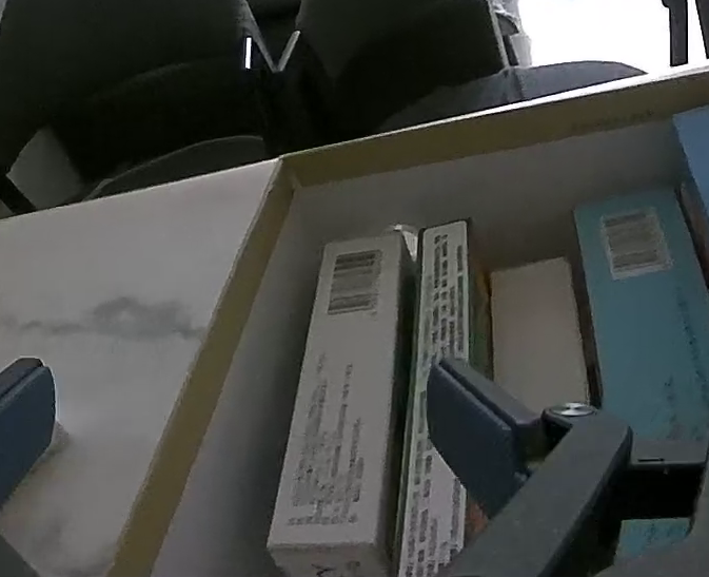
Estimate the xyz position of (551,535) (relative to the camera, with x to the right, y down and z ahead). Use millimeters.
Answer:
(19, 23, 70)

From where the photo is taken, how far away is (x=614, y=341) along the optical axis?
0.222 meters

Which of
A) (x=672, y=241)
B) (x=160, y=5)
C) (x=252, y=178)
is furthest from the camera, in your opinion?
(x=160, y=5)

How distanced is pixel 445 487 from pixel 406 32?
0.978m

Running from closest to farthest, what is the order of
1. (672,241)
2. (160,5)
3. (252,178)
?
(672,241), (252,178), (160,5)

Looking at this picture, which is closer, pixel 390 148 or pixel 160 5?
pixel 390 148

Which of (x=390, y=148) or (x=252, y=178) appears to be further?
(x=252, y=178)

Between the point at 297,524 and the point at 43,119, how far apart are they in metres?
1.104

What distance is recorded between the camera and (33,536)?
1.071 ft

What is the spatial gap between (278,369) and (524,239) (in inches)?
3.95

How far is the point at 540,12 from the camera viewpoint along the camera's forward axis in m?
2.024

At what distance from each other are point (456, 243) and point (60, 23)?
1004 millimetres

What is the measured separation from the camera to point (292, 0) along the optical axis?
1.119 m

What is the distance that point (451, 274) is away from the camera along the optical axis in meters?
0.255

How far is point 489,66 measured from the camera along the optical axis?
1175 mm

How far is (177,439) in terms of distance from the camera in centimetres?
20.7

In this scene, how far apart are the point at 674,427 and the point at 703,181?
0.235 ft

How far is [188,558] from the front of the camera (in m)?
0.197

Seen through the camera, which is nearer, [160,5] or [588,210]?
[588,210]

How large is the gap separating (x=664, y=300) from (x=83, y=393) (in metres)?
0.285

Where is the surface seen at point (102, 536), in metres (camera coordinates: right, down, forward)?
(-0.105, 0.110, 0.318)

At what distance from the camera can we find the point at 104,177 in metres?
1.291

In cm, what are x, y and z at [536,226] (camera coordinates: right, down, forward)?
(6.6, -2.1, 28.1)
